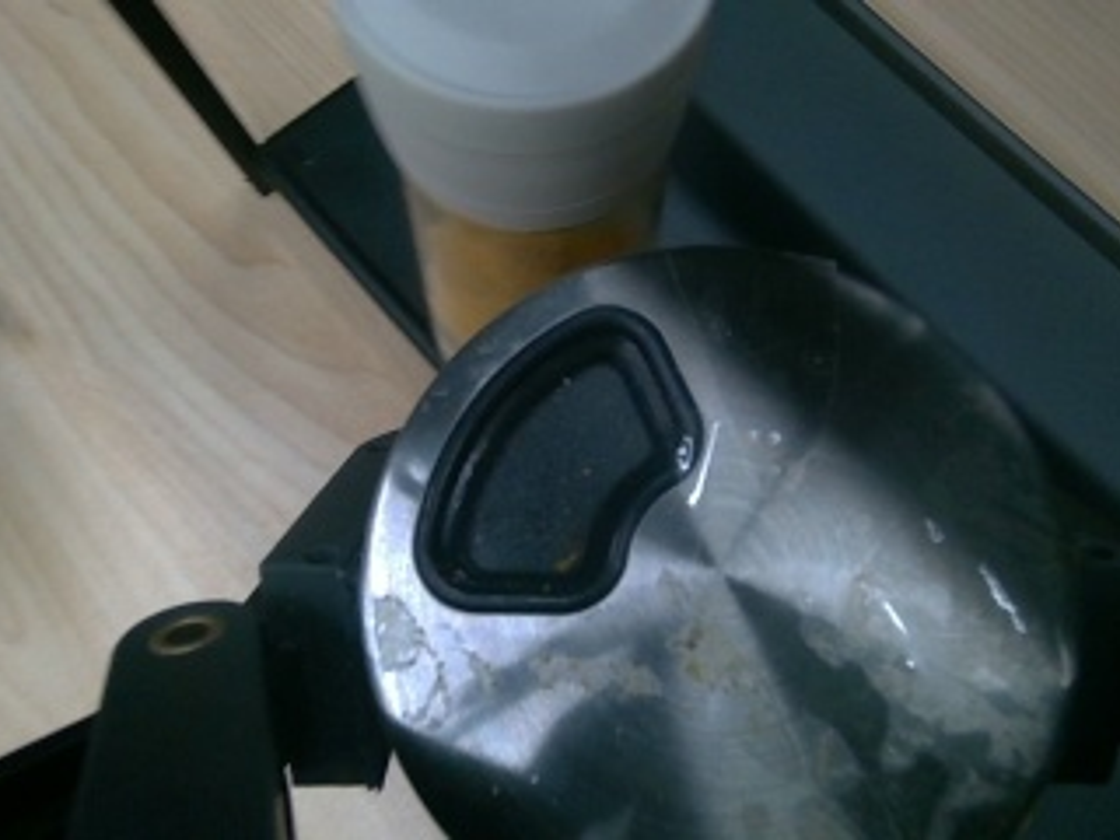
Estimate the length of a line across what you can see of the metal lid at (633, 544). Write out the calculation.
True size ≈ 6.2 cm
Endpoints: (369, 544), (1062, 544)
Apparent size = 1062 - 369 = 693 px
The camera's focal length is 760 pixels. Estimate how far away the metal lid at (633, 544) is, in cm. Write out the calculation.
Distance from the camera = focal length * true size / apparent size = 760 * 6.2 / 693 = 6.8 cm
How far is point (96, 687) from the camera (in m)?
0.228
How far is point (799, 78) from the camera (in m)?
0.282
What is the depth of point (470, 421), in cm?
7.1
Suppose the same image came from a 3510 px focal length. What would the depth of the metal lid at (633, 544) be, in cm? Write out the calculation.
Distance from the camera = focal length * true size / apparent size = 3510 * 6.2 / 693 = 31.4 cm
